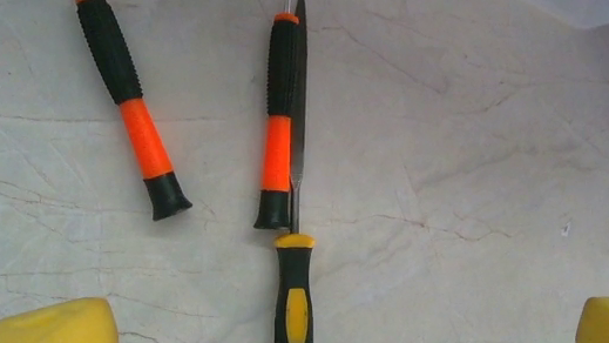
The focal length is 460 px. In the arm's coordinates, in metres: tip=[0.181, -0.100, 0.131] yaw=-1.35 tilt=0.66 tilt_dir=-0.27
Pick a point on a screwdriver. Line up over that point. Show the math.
Screwdriver: at (106, 41)
Going straight down, the gripper lands at: (254, 259)
Offset right in the image: about -0.060 m
Offset up in the image: about 0.087 m
Image right, in the arm's axes = (cos(yaw), sin(yaw)) = (cos(-1.35), sin(-1.35)) = (0.219, -0.976)
Image up, in the arm's axes = (-sin(yaw), cos(yaw)) = (0.976, 0.219)
Move = offset right * image right + offset up * image up = -0.060 * (0.219, -0.976) + 0.087 * (0.976, 0.219) = (0.072, 0.078) m
New position = tip + move = (0.181, -0.100) + (0.072, 0.078) = (0.253, -0.022) m
Distance to move = sqrt(0.072^2 + 0.078^2) = 0.106 m
Lined up before moving (within 0.02 m)? 0.106 >= 0.02, so no
